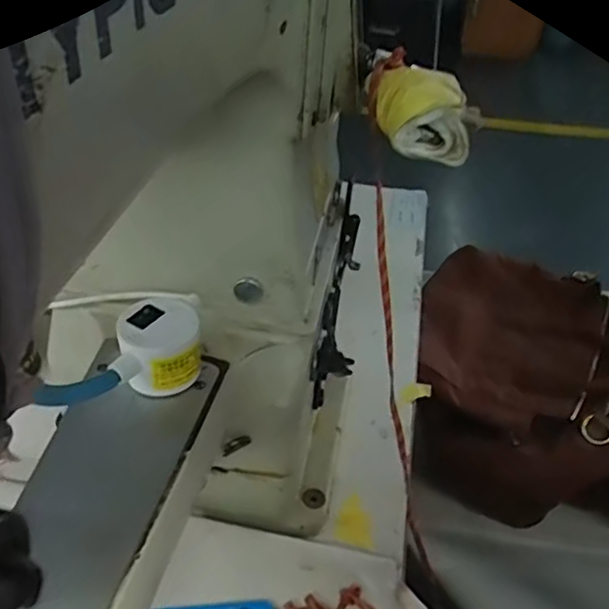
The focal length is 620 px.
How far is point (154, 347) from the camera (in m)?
0.271
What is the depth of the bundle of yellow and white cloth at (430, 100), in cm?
26.3
